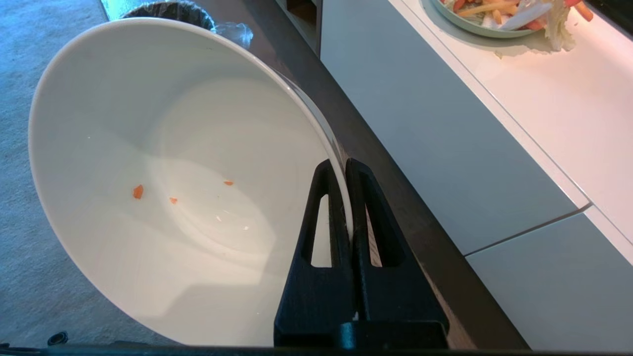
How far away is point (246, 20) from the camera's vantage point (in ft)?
3.38

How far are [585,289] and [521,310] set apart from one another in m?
0.17

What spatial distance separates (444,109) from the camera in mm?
492

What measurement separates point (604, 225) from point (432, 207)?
1.039 feet

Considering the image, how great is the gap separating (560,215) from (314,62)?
2.509 ft

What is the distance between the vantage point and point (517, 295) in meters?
0.55

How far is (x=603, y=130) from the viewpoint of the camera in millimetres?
409

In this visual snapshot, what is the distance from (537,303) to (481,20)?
1.468 ft

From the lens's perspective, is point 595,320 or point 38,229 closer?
point 595,320

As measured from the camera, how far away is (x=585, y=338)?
0.46 metres

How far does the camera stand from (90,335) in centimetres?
64.9

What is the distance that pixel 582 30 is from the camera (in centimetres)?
47.4

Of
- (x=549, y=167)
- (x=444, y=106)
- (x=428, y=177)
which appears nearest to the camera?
(x=549, y=167)

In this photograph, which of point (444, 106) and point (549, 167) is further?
point (444, 106)

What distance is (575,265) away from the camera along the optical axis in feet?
1.34

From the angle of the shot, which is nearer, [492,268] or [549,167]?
[549,167]

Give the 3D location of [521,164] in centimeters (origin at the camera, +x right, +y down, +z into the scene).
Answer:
(26.2, -2.1, 41.1)

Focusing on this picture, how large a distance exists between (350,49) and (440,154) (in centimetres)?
29.1

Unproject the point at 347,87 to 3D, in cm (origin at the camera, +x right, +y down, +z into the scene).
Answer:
(6.9, -22.3, 76.2)

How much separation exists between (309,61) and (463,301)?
76.6 centimetres

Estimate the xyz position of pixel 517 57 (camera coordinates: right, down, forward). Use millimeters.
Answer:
(282, -177, 450)

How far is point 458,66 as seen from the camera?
1.450 feet

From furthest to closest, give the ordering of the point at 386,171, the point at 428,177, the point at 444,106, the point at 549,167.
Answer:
the point at 386,171 → the point at 428,177 → the point at 444,106 → the point at 549,167
